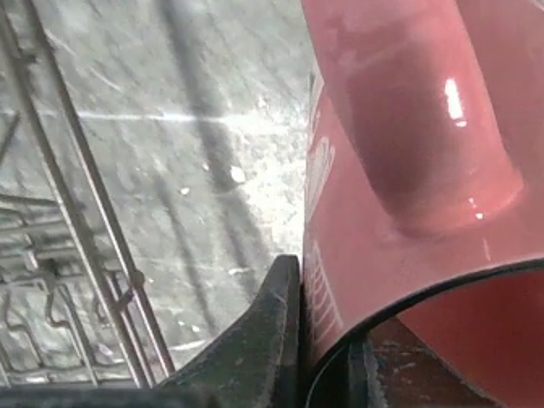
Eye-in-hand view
(1) what is distance of the surface at x=5, y=276 to the camera
Roughly is fine.
Solution: 36 cm.
(2) The pink mug at x=530, y=206 is how far from the camera? Roughly is fine.
Solution: 9 cm.
(3) At what distance from the camera does the surface at x=65, y=28 appear? Roughly is fine.
Solution: 29 cm.
(4) what's the real distance the pink mug at x=530, y=206 to the surface at x=88, y=206
Roughly is fine.
Solution: 27 cm.
